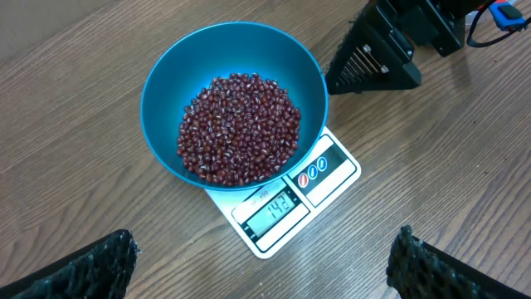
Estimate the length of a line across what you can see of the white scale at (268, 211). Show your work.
Real span ≈ 15.2 cm
Edges: (233, 227), (340, 143)
Span in pixels = √((340 − 233)² + (227 − 143)²) = 136 px
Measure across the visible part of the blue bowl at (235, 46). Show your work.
Real span ≈ 16.8 cm
Edges: (144, 133), (324, 78)
Span in pixels = √((324 − 144)² + (133 − 78)²) = 188 px
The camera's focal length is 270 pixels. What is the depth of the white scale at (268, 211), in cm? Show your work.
Depth = focal length × real span / span in pixels = 270 × 15.2 / 136 = 30.2 cm
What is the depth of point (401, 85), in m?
0.20
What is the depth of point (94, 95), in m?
0.36
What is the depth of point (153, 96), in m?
0.25
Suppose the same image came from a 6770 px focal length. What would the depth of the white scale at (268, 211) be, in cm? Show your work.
Depth = focal length × real span / span in pixels = 6770 × 15.2 / 136 = 756.6 cm
